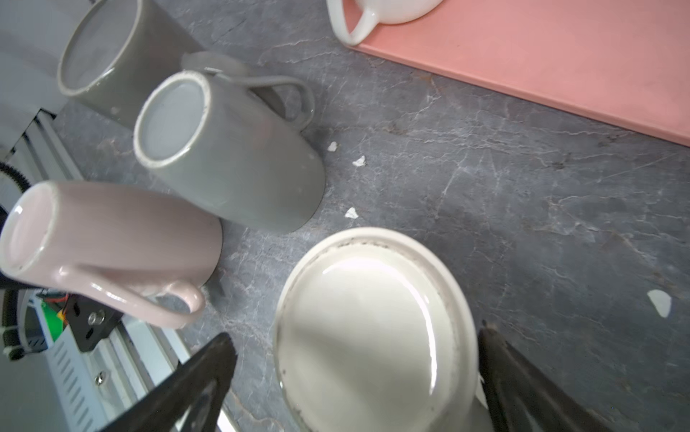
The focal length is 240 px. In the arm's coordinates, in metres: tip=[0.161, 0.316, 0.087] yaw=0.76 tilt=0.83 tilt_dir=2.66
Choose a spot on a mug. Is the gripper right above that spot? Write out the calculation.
Mug: at (116, 243)
Going straight down, the gripper lands at: (351, 346)
Gap right in the image ≈ -0.158 m
Gap up in the image ≈ 0.048 m
Image right, in the arm's axes = (cos(yaw), sin(yaw)) = (cos(0.76), sin(0.76)) = (0.725, 0.689)
Image up, in the arm's axes = (-sin(yaw), cos(yaw)) = (-0.689, 0.725)
Move = gap right × image right + gap up × image up = -0.158 × (0.725, 0.689) + 0.048 × (-0.689, 0.725) = (-0.148, -0.074) m
Goal = tip + move = (0.161, 0.316) + (-0.148, -0.074) = (0.013, 0.242) m
Distance to move = √((-0.148)² + (-0.074)²) = 0.165 m
Lined up (within 0.02 m)? 0.165 ≥ 0.02, so no
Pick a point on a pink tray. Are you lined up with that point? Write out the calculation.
Pink tray: at (595, 59)
Going straight down, the gripper lands at: (351, 346)
Gap right in the image ≈ 0.147 m
Gap up in the image ≈ 0.155 m
Image right, in the arm's axes = (cos(yaw), sin(yaw)) = (cos(0.76), sin(0.76)) = (0.725, 0.689)
Image up, in the arm's axes = (-sin(yaw), cos(yaw)) = (-0.689, 0.725)
Move = gap right × image right + gap up × image up = 0.147 × (0.725, 0.689) + 0.155 × (-0.689, 0.725) = (0.000, 0.214) m
Goal = tip + move = (0.161, 0.316) + (0.000, 0.214) = (0.161, 0.530) m
Distance to move = √(0.000² + 0.214²) = 0.214 m
Lined up (within 0.02 m)? 0.214 ≥ 0.02, so no
